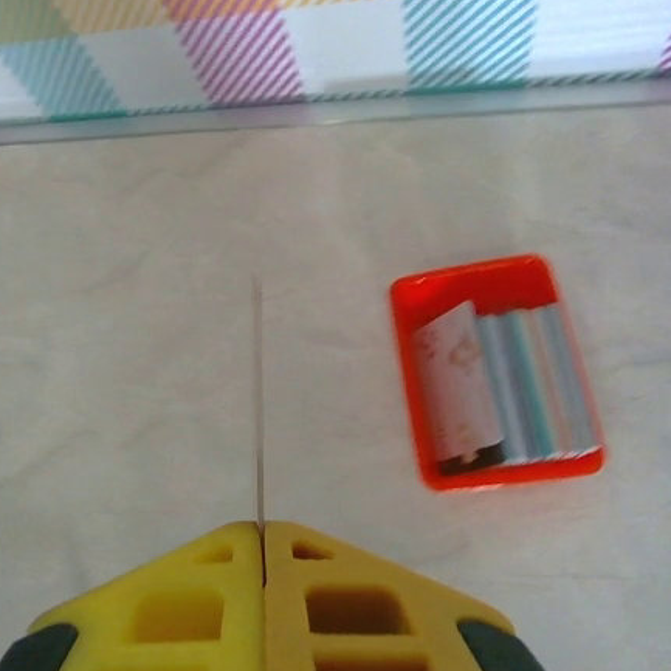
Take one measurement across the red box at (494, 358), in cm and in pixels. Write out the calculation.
Physical span ≈ 13.1 cm
Endpoints: (478, 262), (515, 482)
Span in pixels = sqrt((515 - 478)^2 + (482 - 262)^2) = 223 px
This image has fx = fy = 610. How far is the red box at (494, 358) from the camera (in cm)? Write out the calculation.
Distance = focal length * physical span / span in pixels = 610 * 13.1 / 223 = 35.8 cm
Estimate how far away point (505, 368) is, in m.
0.345
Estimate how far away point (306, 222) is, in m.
0.467
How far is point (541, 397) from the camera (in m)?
0.334
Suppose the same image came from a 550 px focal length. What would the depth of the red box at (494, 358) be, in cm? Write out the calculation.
Distance = focal length * physical span / span in pixels = 550 * 13.1 / 223 = 32.3 cm
